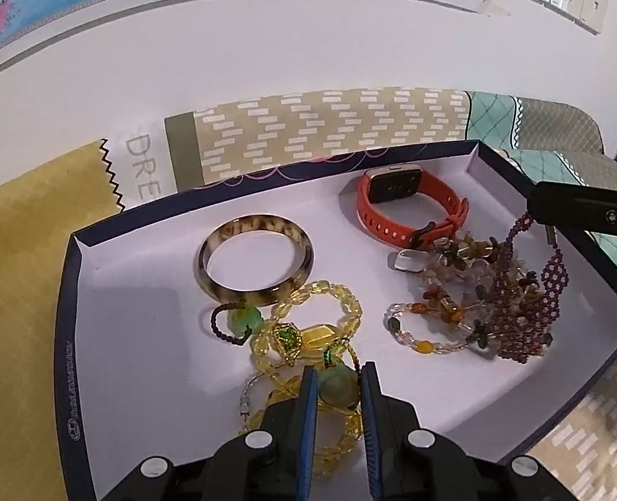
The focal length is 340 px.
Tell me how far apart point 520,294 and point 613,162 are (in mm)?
397

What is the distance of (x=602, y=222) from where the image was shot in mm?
95

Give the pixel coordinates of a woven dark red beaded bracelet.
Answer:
[528, 296]

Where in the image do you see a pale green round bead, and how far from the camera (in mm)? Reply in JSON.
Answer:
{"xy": [339, 388], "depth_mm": 114}

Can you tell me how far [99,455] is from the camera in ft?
0.315

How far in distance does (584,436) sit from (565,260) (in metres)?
0.124

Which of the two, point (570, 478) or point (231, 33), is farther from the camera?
point (231, 33)

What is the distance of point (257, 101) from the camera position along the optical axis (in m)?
0.249

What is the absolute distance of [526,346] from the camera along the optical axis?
5.26 inches

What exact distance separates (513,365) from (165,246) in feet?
0.651

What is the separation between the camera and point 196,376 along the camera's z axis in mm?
135

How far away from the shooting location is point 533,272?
0.514 ft

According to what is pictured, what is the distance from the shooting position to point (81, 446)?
93 millimetres

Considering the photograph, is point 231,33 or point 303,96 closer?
point 231,33

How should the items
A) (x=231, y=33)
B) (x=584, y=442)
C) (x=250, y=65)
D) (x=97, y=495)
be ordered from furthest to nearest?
(x=250, y=65) > (x=231, y=33) > (x=584, y=442) > (x=97, y=495)

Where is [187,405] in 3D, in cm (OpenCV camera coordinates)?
(-5.2, 6.3, 12.6)

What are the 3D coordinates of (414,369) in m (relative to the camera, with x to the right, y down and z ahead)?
(0.047, 0.052, 0.139)

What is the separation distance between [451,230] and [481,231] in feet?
0.135

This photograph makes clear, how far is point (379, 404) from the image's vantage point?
8.8cm

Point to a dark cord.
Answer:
(239, 321)
